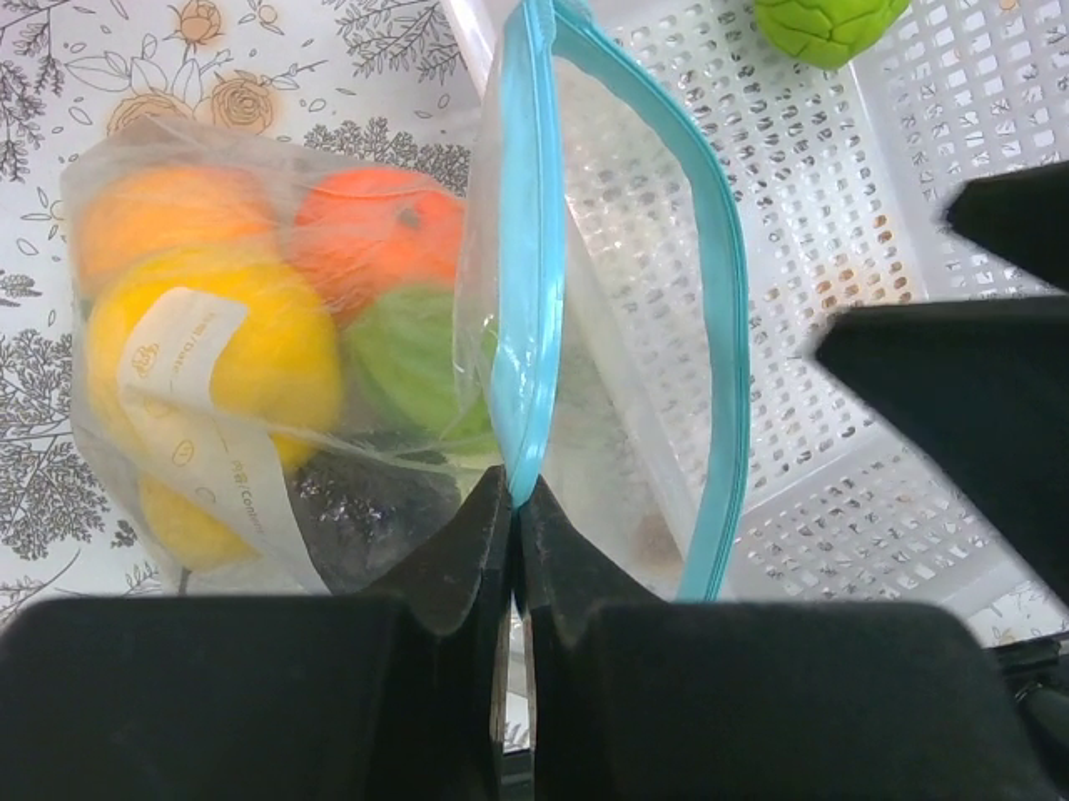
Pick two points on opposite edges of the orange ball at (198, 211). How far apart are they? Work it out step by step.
True span ≈ 8.2 cm
Opposite edges: (74, 244), (266, 194)
Apparent span = √((266 - 74)² + (244 - 194)²) = 198 px
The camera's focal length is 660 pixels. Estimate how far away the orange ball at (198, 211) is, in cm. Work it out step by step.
Depth = focal length × true span / apparent span = 660 × 8.2 / 198 = 27.3 cm
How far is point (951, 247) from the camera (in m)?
0.367
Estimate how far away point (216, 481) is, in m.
0.210
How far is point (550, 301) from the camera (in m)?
0.116
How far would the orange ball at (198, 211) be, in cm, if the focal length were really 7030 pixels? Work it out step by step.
Depth = focal length × true span / apparent span = 7030 × 8.2 / 198 = 291.1 cm
